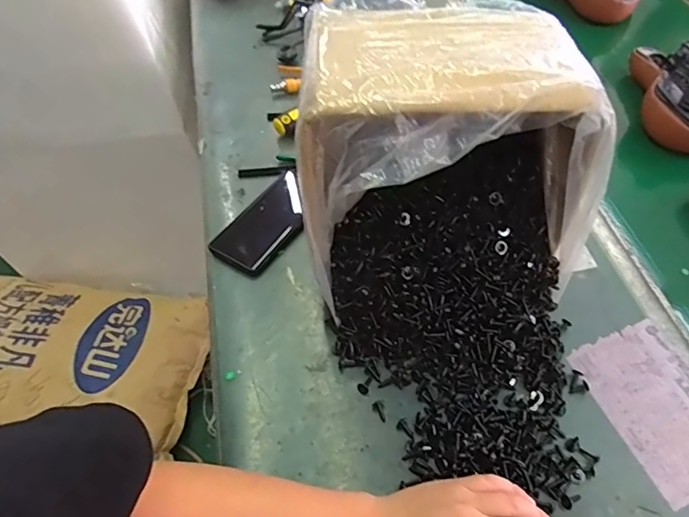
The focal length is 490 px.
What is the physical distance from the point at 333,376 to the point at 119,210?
109.0cm

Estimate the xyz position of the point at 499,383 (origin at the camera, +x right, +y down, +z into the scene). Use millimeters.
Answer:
(164, 133, 500)

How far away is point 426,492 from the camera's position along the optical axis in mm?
406

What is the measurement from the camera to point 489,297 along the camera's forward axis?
0.519 metres

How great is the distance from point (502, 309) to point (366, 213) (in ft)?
0.590

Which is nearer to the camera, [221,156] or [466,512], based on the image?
[466,512]

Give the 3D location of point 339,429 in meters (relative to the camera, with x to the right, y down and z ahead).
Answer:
(-0.004, 0.171, 0.486)

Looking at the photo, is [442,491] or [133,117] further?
[133,117]

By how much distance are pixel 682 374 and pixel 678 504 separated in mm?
146

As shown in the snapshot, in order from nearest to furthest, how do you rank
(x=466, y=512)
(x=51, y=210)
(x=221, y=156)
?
(x=466, y=512), (x=221, y=156), (x=51, y=210)

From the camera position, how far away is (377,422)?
1.604 feet

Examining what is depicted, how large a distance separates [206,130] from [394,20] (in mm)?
422

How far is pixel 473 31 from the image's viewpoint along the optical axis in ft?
1.495

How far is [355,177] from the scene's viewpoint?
396 millimetres

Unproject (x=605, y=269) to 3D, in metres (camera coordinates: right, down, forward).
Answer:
(0.332, 0.014, 0.593)

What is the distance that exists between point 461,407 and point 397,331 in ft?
0.345

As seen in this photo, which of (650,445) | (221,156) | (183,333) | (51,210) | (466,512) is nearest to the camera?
(466,512)

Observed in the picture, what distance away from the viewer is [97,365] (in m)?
1.132

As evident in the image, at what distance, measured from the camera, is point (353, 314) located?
0.544 meters

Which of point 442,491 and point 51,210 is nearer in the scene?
point 442,491

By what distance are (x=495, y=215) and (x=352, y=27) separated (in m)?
0.230

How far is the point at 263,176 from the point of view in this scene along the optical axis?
73.1 centimetres

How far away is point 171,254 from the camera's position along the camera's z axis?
148.8 cm
